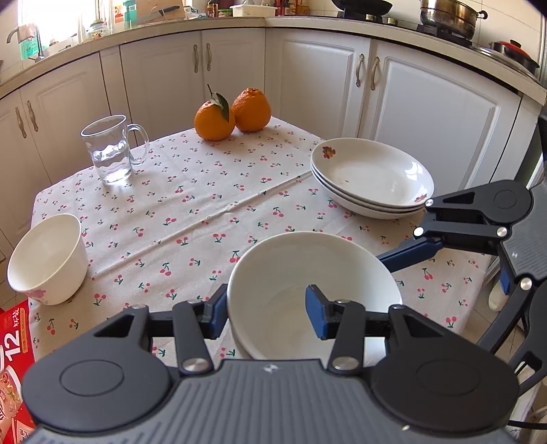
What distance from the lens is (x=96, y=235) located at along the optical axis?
0.903 ft

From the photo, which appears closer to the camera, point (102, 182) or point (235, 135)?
point (102, 182)

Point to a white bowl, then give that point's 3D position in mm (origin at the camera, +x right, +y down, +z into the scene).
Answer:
(308, 273), at (27, 32, 182)

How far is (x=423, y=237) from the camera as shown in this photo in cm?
15.1

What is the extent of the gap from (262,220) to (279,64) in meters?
1.18

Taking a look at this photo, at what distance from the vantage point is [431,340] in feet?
0.20

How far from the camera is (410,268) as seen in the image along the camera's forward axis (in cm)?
25.6

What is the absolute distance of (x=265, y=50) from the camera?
112.9cm

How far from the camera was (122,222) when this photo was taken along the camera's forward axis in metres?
0.29

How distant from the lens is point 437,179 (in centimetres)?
80.8

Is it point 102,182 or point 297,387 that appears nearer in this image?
point 297,387

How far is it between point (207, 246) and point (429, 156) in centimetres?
89.1

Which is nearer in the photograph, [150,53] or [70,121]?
[70,121]

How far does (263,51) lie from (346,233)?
128.0cm

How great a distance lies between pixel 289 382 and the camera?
0.05 metres

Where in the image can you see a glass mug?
[111,150]

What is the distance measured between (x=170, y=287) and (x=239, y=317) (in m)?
0.13

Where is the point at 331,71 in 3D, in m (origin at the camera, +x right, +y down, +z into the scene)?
(0.260, -0.682, 0.921)

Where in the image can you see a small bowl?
(48,260)

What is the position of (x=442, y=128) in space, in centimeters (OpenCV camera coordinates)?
(60.4, -35.5, 69.2)
